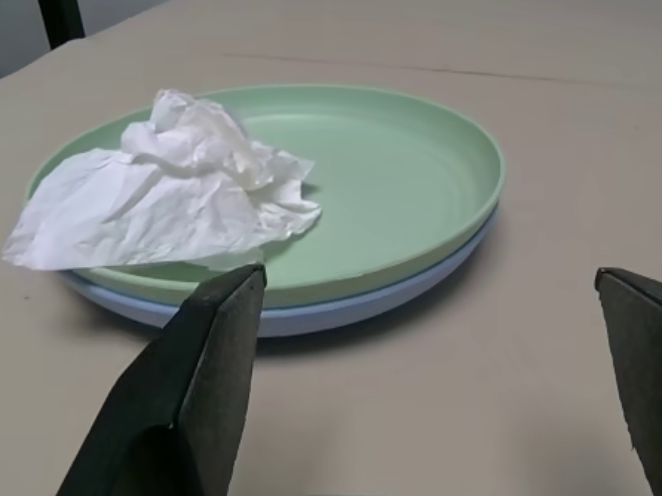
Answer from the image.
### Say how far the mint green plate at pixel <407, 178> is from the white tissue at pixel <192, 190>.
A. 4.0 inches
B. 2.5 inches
A

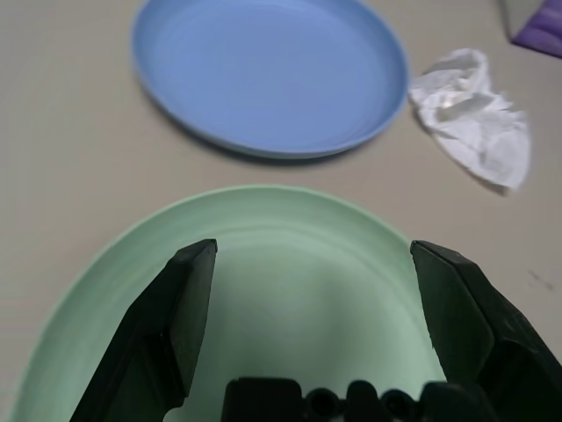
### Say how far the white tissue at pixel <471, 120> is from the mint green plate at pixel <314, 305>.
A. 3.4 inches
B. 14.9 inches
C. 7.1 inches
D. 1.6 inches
C

